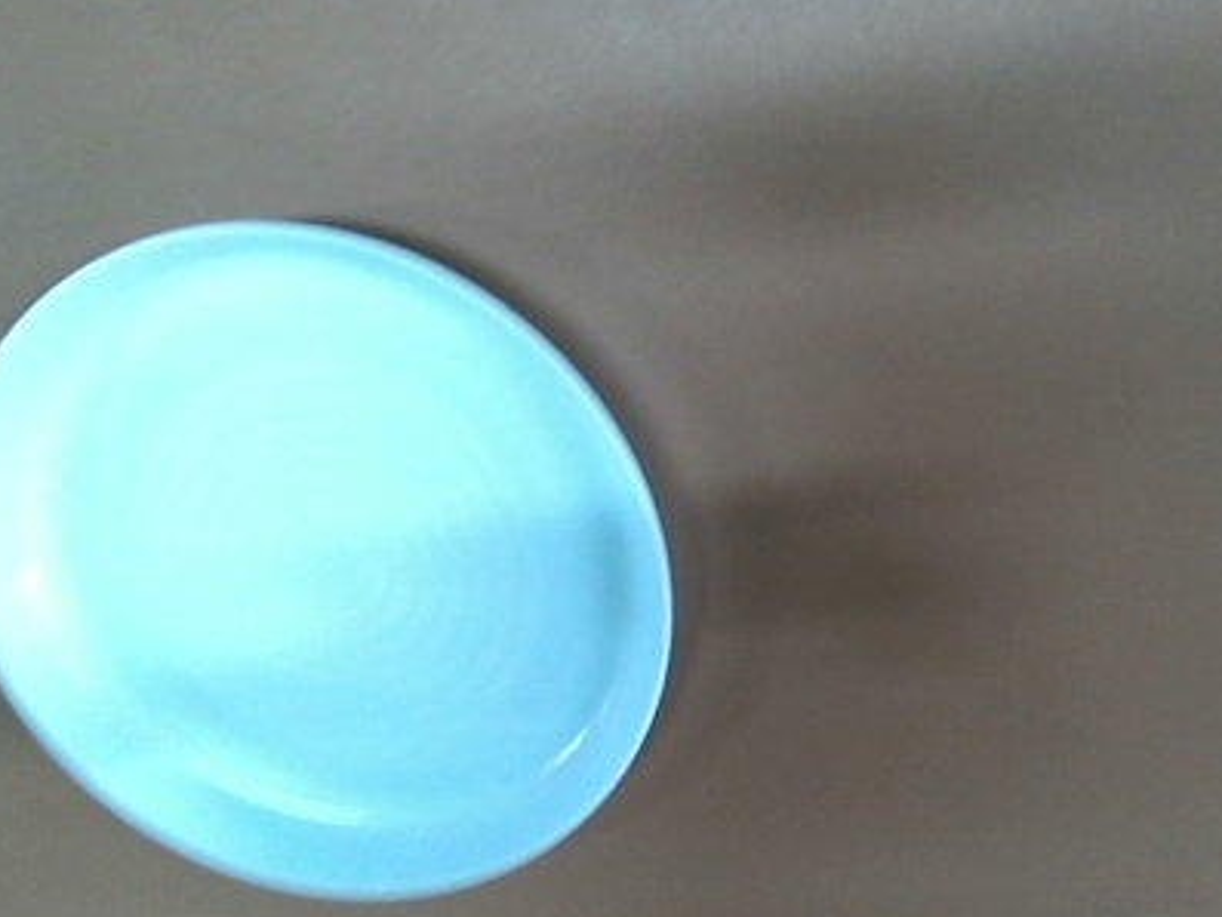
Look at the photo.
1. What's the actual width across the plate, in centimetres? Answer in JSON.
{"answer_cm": 18.9}
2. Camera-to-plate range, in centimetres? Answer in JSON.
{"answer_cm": 31.4}
